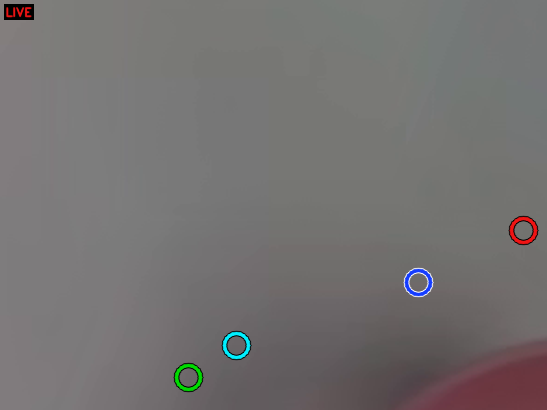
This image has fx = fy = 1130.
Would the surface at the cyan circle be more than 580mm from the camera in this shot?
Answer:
No
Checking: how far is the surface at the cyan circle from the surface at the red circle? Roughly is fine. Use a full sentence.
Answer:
In the real scene, the surface at the cyan circle and the surface at the red circle are separated by 84mm, point to point.
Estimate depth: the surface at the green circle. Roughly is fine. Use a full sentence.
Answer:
The distance from the camera to the surface at the green circle is 289mm.
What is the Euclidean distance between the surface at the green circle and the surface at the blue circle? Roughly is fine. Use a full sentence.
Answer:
Between the surface at the green circle and the surface at the blue circle, the distance is 65mm.
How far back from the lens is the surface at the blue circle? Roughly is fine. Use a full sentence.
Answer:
The estimated depth of the surface at the blue circle from the camera is 300mm.
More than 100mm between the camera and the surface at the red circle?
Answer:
Yes
